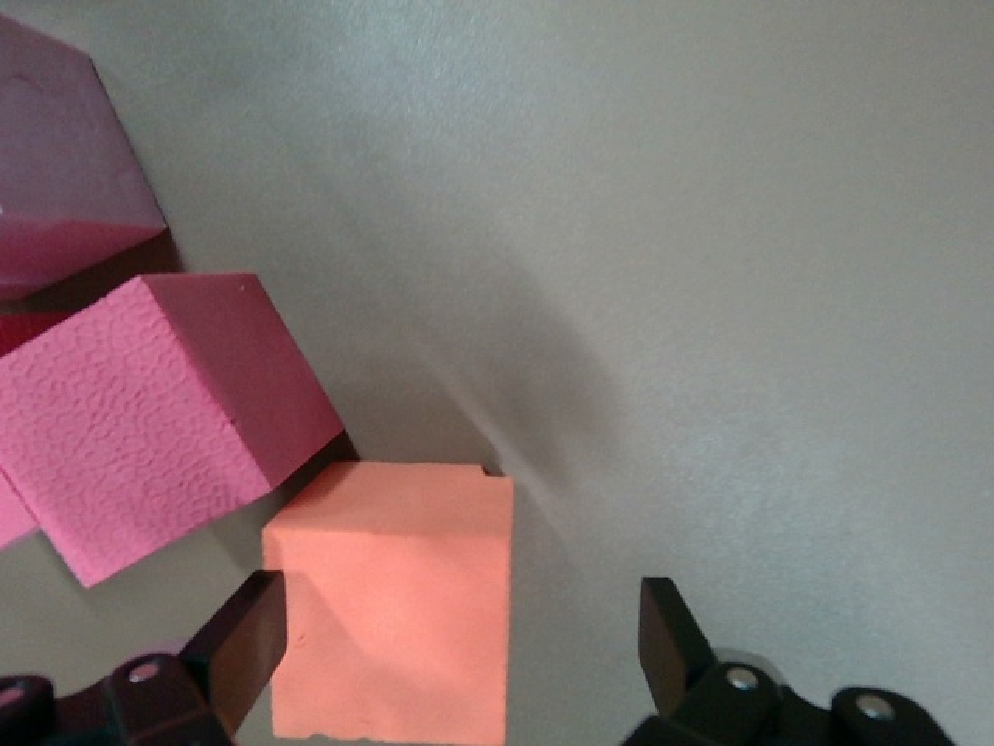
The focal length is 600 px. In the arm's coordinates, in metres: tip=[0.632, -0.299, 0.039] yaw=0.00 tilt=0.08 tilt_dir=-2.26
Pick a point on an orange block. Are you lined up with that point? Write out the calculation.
Orange block: pixel (392, 552)
Going straight down, the gripper lands at: (464, 607)
Gap right in the picture ≈ -0.016 m
Gap up in the picture ≈ 0.022 m
Picture right, in the arm's axes = (cos(yaw), sin(yaw)) = (cos(0.00), sin(0.00)) = (1.000, 0.000)
Picture up, in the arm's axes = (-sin(yaw), cos(yaw)) = (0.000, 1.000)
Move = gap right × picture right + gap up × picture up = -0.016 × (1.000, 0.000) + 0.022 × (0.000, 1.000) = (-0.016, 0.022) m
Target = tip + move = (0.632, -0.299) + (-0.016, 0.022) = (0.616, -0.277) m
Distance to move = √((-0.016)² + 0.022²) = 0.027 m
Lined up (within 0.02 m)? 0.027 ≥ 0.02, so no
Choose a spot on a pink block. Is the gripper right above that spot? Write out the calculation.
Pink block: pixel (171, 403)
Going straight down, the gripper lands at: (464, 607)
Gap right in the picture ≈ -0.068 m
Gap up in the picture ≈ 0.060 m
Picture right, in the arm's axes = (cos(yaw), sin(yaw)) = (cos(0.00), sin(0.00)) = (1.000, 0.000)
Picture up, in the arm's axes = (-sin(yaw), cos(yaw)) = (0.000, 1.000)
Move = gap right × picture right + gap up × picture up = -0.068 × (1.000, 0.000) + 0.060 × (0.000, 1.000) = (-0.068, 0.060) m
Target = tip + move = (0.632, -0.299) + (-0.068, 0.060) = (0.564, -0.239) m
Distance to move = √((-0.068)² + 0.060²) = 0.091 m
Lined up (within 0.02 m)? 0.091 ≥ 0.02, so no
